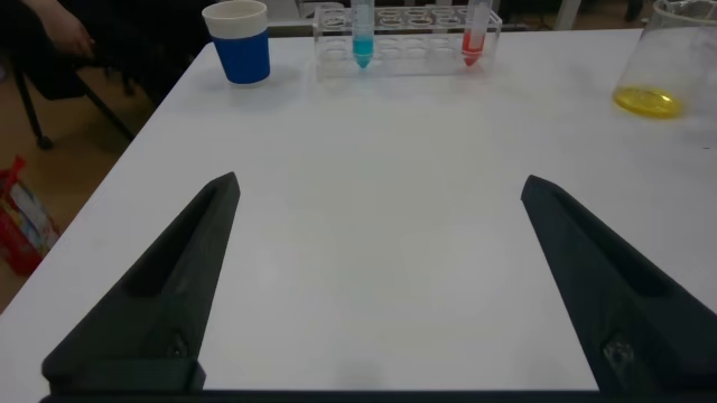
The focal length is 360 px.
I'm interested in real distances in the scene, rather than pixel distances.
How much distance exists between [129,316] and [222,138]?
1.126 ft

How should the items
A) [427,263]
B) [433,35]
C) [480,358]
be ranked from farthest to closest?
[433,35] → [427,263] → [480,358]

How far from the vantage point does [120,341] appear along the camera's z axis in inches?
3.03

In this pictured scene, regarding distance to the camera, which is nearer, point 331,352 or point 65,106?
point 331,352

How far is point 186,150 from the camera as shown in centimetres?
38.4

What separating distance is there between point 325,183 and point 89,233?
0.204 m

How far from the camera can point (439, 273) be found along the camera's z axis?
0.868 feet

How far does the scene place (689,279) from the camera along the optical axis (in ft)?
0.842

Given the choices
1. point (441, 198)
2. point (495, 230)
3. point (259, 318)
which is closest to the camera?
point (259, 318)

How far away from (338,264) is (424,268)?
0.063 metres

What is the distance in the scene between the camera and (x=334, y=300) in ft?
0.821

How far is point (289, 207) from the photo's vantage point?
31.7 centimetres

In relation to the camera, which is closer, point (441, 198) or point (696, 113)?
point (441, 198)

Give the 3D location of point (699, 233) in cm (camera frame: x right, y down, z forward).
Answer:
(27.7, 2.6, 28.6)

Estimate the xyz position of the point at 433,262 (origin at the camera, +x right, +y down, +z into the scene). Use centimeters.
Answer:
(6.0, 4.7, 27.1)

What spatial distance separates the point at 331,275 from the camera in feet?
0.870

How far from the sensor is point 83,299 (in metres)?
0.255

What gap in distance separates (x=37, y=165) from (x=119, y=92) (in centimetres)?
66.3

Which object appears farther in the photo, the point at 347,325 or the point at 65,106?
the point at 65,106

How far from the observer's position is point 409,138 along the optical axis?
0.391 meters

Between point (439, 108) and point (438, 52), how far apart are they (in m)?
0.118

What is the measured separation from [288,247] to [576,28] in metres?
3.165

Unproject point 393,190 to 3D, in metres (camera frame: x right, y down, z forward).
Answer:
(0.038, -0.009, 0.331)
